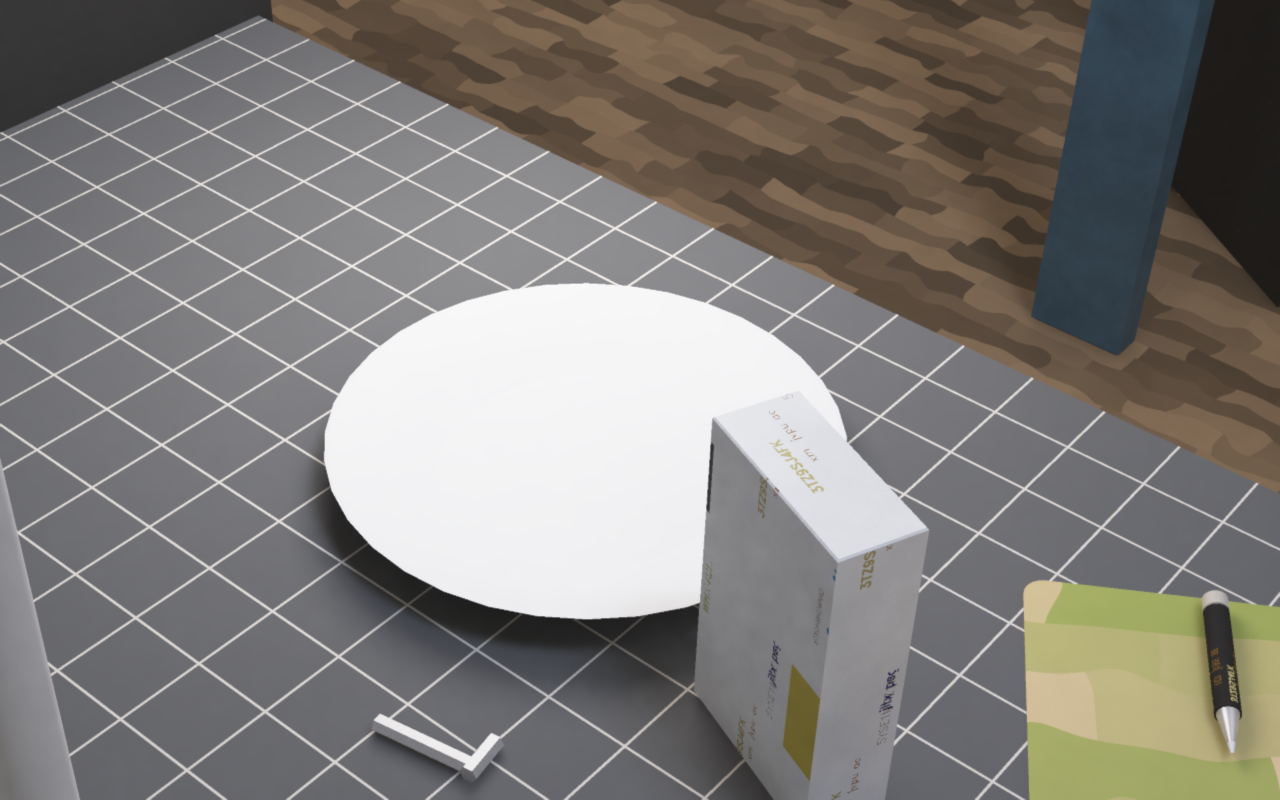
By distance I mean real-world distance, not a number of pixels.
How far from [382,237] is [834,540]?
0.485 metres

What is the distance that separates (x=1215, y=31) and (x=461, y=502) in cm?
166.3

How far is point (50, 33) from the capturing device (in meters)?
1.164

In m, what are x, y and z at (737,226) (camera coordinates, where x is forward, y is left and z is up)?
(2.355, -0.119, 0.212)

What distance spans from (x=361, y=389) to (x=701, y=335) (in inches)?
7.01

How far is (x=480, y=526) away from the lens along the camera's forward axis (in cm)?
89.7

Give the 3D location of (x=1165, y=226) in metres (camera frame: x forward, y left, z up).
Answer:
(2.382, -0.650, 0.215)

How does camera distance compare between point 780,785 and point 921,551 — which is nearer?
point 921,551

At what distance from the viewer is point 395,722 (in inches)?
31.37

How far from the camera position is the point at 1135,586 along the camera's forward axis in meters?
0.884

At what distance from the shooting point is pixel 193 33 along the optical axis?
4.115ft

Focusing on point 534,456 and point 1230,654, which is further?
point 534,456

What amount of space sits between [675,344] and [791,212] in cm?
141.2

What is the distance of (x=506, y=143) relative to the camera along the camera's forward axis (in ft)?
3.849

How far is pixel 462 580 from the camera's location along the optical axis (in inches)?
33.31

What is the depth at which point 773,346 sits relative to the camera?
38.58 inches

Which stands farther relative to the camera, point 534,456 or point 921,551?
point 534,456
